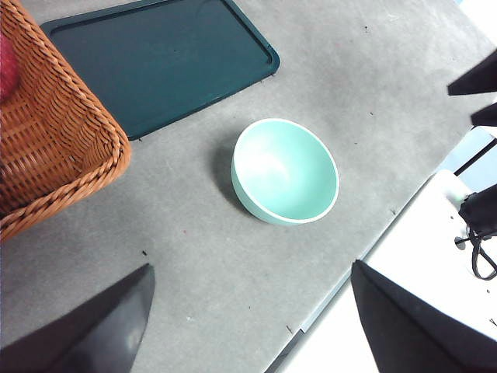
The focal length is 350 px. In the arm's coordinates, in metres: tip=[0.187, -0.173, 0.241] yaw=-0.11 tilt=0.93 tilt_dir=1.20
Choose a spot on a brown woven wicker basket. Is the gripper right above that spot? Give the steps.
Brown woven wicker basket: at (64, 148)
Spot straight below the gripper: (172, 346)
Gap right in the picture ≈ -0.122 m
Gap up in the picture ≈ 0.164 m
Picture right, in the arm's axes = (cos(yaw), sin(yaw)) = (cos(-0.11), sin(-0.11)) = (0.994, -0.110)
Picture up, in the arm's axes = (-sin(yaw), cos(yaw)) = (0.110, 0.994)
Move = gap right × picture right + gap up × picture up = -0.122 × (0.994, -0.110) + 0.164 × (0.110, 0.994) = (-0.103, 0.176) m
Goal = tip + move = (0.187, -0.173) + (-0.103, 0.176) = (0.084, 0.003) m
Distance to move = √((-0.103)² + 0.176²) = 0.204 m
Lined up (within 0.02 m)? 0.204 ≥ 0.02, so no
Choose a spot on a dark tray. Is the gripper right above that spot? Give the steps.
Dark tray: at (158, 61)
Spot straight below the gripper: (172, 346)
Gap right in the picture ≈ -0.055 m
Gap up in the picture ≈ 0.308 m
Picture right, in the arm's axes = (cos(yaw), sin(yaw)) = (cos(-0.11), sin(-0.11)) = (0.994, -0.110)
Picture up, in the arm's axes = (-sin(yaw), cos(yaw)) = (0.110, 0.994)
Move = gap right × picture right + gap up × picture up = -0.055 × (0.994, -0.110) + 0.308 × (0.110, 0.994) = (-0.021, 0.312) m
Goal = tip + move = (0.187, -0.173) + (-0.021, 0.312) = (0.166, 0.139) m
Distance to move = √((-0.021)² + 0.312²) = 0.313 m
Lined up (within 0.02 m)? 0.313 ≥ 0.02, so no
